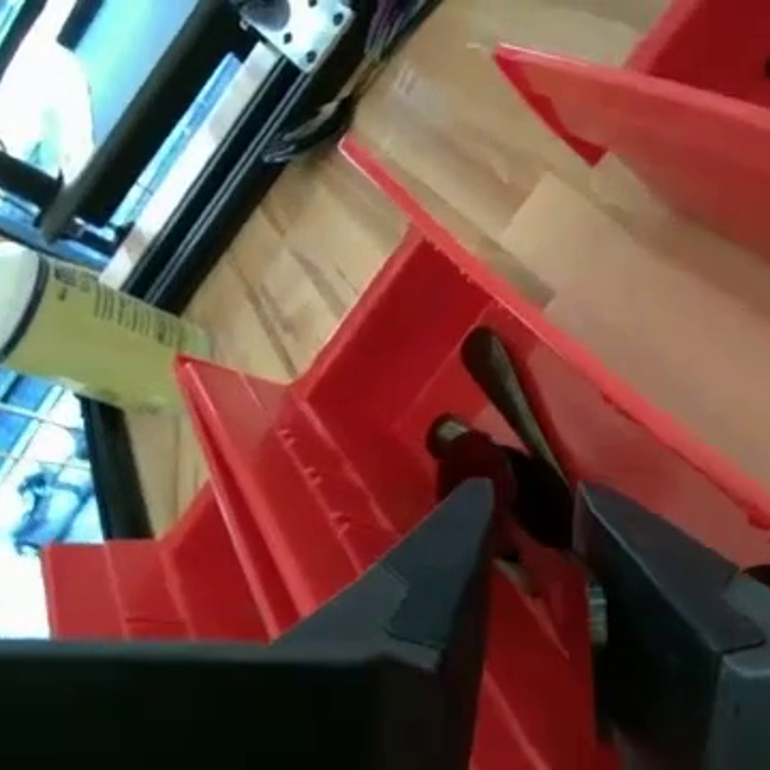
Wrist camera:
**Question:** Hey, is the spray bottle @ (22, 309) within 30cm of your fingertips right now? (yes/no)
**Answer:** no

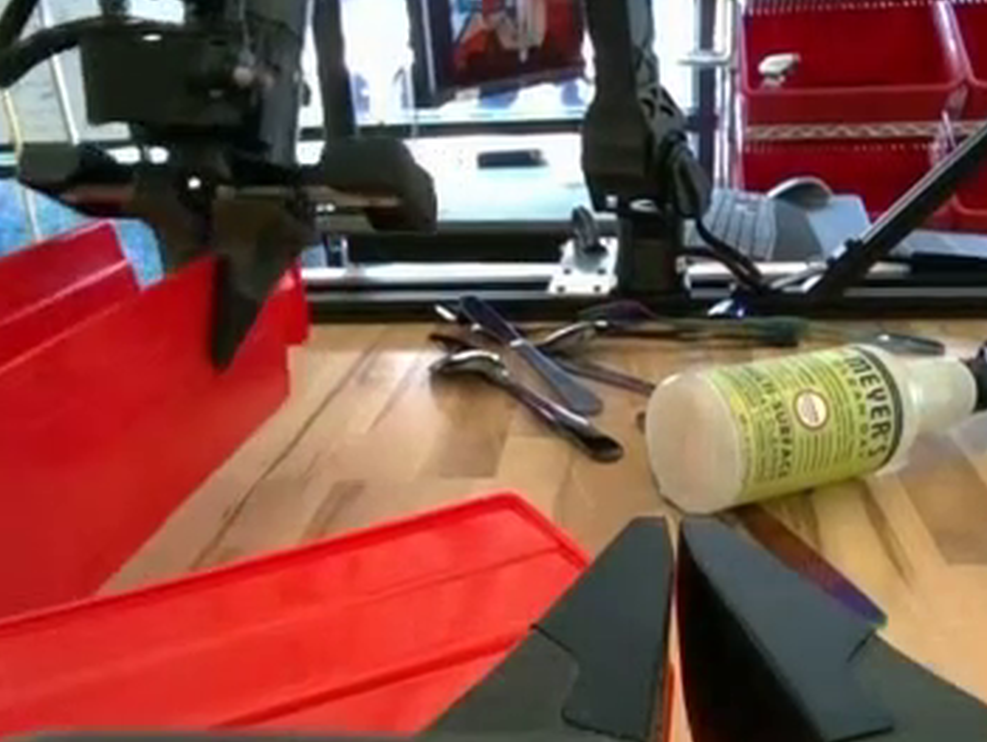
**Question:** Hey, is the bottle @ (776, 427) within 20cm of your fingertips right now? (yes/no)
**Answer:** no

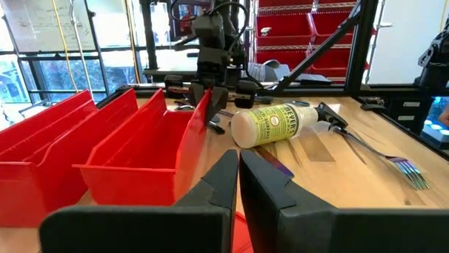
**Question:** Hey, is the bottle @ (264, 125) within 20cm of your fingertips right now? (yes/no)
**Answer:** no

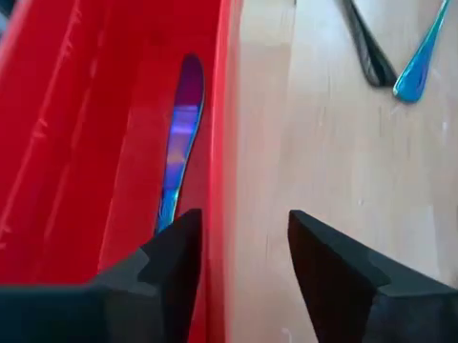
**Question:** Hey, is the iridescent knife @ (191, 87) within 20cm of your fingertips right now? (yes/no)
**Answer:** yes

